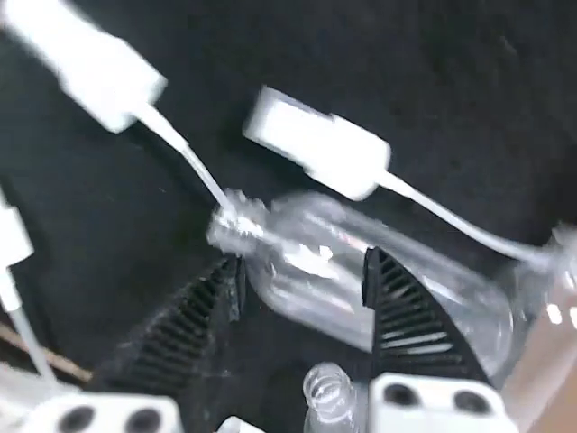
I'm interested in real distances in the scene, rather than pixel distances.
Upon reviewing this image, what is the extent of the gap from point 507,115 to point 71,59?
0.15 metres

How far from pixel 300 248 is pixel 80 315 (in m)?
0.09

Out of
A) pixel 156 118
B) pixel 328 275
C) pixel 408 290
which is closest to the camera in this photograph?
pixel 408 290

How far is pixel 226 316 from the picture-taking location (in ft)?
0.38

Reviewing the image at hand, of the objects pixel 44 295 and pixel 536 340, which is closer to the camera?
pixel 44 295

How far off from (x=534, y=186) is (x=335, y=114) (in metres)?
0.09

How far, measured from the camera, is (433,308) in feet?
0.34

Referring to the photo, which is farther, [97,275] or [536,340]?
[536,340]

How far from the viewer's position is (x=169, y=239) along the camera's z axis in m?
0.15

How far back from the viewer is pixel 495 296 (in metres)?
0.18

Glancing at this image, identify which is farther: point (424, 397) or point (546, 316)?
point (546, 316)

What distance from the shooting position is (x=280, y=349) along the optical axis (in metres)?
0.18

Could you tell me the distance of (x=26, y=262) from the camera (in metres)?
0.15

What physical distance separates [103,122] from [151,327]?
0.07 meters

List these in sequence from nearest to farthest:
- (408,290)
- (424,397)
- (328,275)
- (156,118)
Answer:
(424,397) < (408,290) < (156,118) < (328,275)

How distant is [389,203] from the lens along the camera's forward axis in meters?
0.16

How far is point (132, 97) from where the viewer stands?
0.13 m

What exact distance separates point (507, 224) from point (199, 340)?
0.14m

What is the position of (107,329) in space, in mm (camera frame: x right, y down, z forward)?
(-70, 47, 163)

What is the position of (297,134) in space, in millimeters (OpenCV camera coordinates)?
(5, -27, 145)

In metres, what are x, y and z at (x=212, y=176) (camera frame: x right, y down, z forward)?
(-0.026, -0.013, 0.149)

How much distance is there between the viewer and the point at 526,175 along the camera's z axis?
0.555 feet

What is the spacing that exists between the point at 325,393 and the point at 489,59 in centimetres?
15.0
